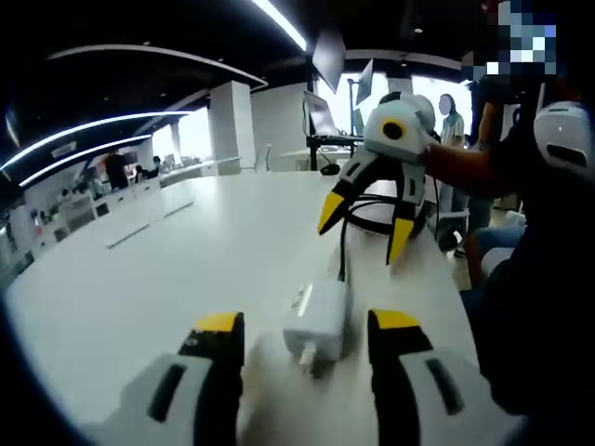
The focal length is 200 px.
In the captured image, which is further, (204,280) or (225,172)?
(225,172)

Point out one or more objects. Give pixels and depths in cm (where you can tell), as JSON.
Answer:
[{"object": "white charger adapter", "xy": [315, 321], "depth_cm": 9.9}, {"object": "black Type-C cable", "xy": [343, 244]}, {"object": "white table", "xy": [177, 279], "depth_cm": 19.2}]

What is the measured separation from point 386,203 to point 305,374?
356 millimetres

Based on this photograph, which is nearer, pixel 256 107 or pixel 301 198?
pixel 301 198

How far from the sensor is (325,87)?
12.874 feet

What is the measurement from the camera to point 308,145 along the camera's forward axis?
99.7cm

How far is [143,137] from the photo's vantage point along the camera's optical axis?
477.8 cm

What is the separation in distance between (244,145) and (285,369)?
4583 mm

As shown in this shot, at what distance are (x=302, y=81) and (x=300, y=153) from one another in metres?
3.23

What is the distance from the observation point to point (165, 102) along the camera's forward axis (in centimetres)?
336.9

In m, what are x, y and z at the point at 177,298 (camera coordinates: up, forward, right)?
(-0.077, 0.162, -0.129)

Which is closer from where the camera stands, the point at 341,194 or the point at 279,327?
the point at 279,327

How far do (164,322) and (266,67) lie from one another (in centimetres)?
478.1

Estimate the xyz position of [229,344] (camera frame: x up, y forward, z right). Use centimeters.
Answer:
(-5.5, 7.3, -3.3)

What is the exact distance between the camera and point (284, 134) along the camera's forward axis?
182.54 inches

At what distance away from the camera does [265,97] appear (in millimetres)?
4385

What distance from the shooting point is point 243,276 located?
7.82 inches

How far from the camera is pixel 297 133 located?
4555 mm
